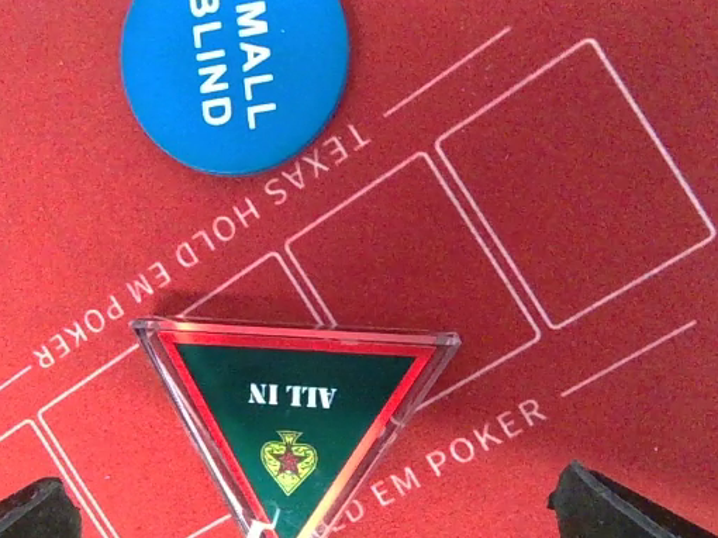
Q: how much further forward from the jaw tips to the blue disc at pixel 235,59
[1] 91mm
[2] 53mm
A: [2] 53mm
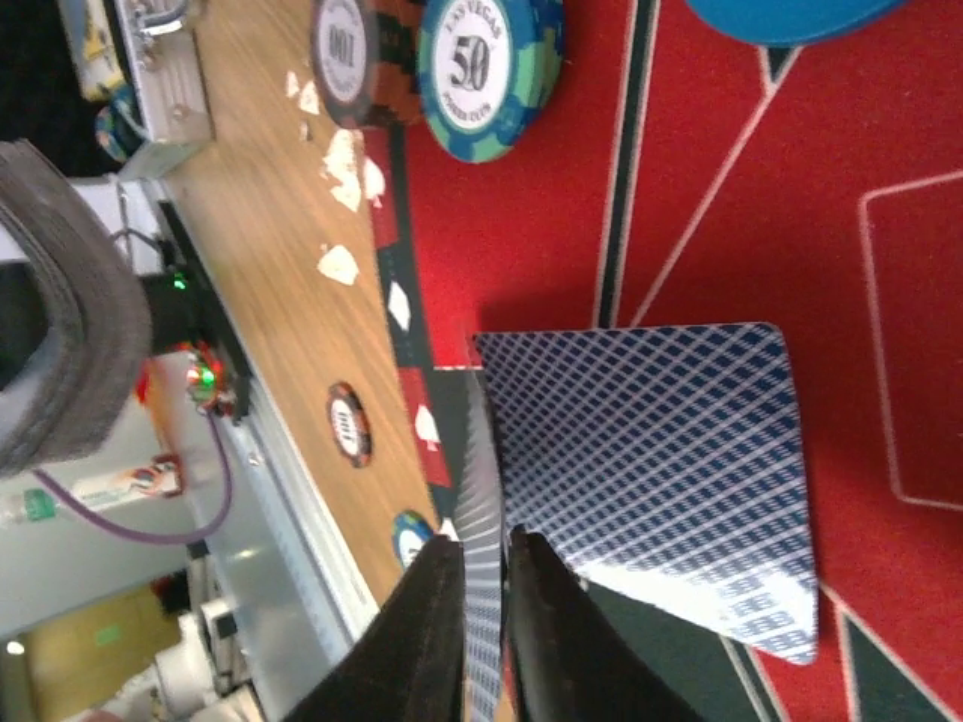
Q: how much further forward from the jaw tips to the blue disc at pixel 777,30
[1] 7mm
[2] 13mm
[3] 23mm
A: [3] 23mm
